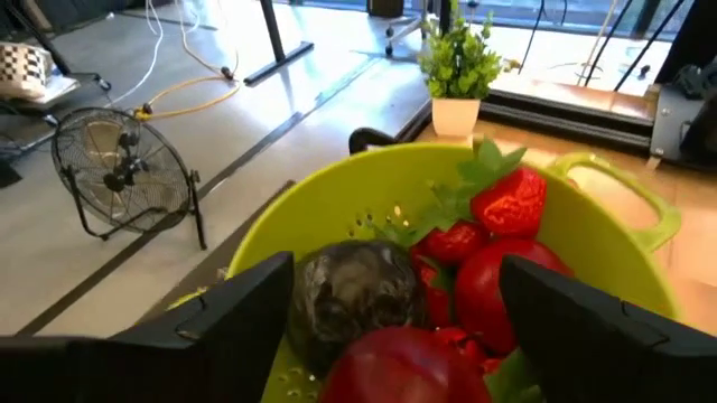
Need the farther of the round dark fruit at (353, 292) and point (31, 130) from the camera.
point (31, 130)

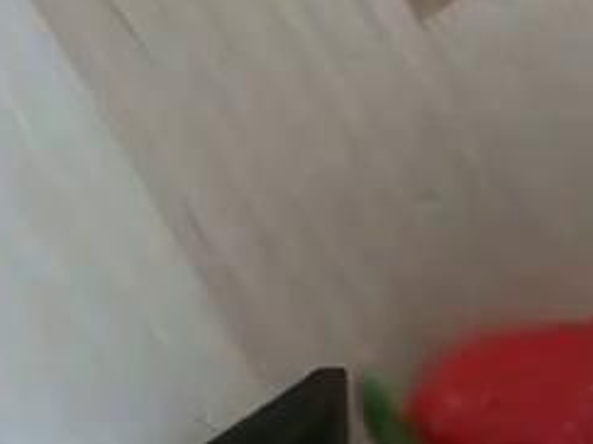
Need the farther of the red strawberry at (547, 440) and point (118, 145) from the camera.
point (118, 145)

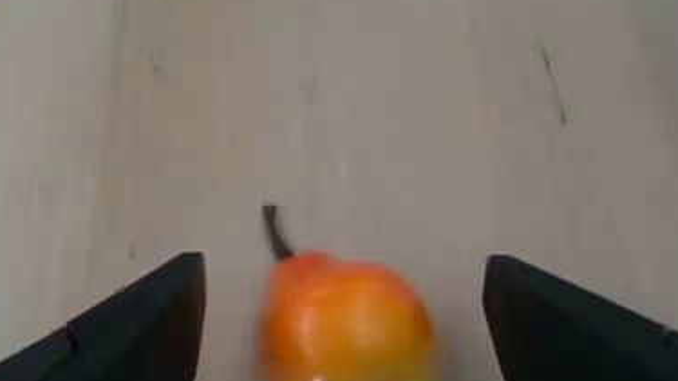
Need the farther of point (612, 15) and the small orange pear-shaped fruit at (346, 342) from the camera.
point (612, 15)

